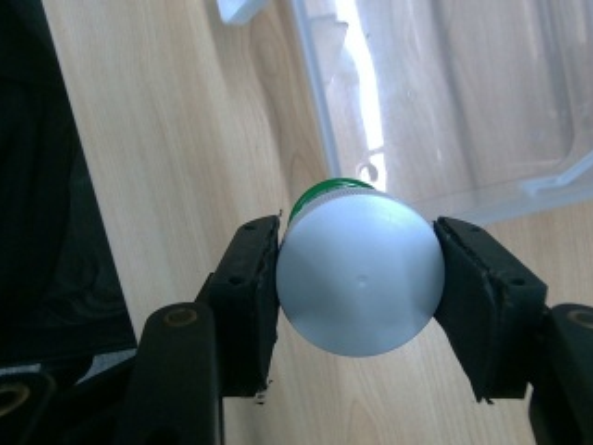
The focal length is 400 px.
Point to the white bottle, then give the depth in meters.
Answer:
(360,273), 0.088 meters

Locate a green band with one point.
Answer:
(332, 186)

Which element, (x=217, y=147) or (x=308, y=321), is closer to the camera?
(x=308, y=321)

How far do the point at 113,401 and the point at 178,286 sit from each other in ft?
0.712

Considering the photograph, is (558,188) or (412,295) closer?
(412,295)

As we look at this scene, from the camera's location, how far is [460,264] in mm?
82

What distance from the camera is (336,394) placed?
0.280 metres

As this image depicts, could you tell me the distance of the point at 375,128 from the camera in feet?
0.880

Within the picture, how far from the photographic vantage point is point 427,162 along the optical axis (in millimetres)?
270

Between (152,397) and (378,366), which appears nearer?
(152,397)

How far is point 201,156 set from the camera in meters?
0.271

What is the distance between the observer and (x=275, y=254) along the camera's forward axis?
0.306 feet

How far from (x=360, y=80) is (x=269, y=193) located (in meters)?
0.097

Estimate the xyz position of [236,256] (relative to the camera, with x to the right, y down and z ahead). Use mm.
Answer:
(-12, 7, 84)

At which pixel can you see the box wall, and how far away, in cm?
(488, 102), 26.7 cm

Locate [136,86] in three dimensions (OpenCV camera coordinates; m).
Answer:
(-0.104, -0.089, 0.269)

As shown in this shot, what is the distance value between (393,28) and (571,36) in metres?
0.125

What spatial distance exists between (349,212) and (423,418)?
0.830ft

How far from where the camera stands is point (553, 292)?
275mm

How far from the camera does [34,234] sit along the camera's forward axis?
0.345 meters
